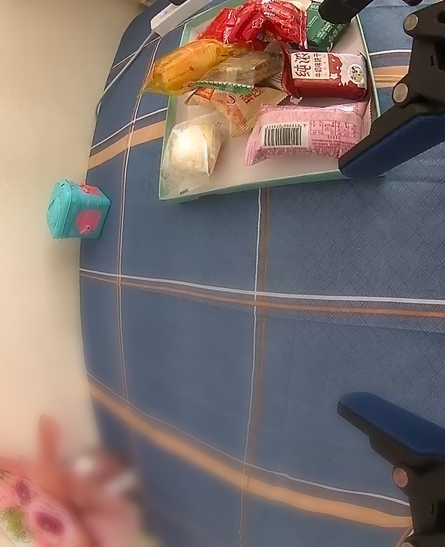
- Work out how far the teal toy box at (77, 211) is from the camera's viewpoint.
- roughly 38.4 centimetres
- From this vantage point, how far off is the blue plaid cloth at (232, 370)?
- roughly 28.6 centimetres
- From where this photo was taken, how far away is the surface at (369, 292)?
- roughly 20.4 centimetres
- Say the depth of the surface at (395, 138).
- roughly 6.9 centimetres
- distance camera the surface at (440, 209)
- roughly 16.5 centimetres
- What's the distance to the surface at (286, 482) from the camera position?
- roughly 24.6 centimetres
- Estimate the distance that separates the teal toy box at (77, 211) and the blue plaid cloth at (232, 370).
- roughly 31.6 centimetres
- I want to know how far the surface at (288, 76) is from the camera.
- roughly 19.1 centimetres
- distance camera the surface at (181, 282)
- roughly 32.6 centimetres
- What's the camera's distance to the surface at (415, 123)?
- roughly 5.9 centimetres
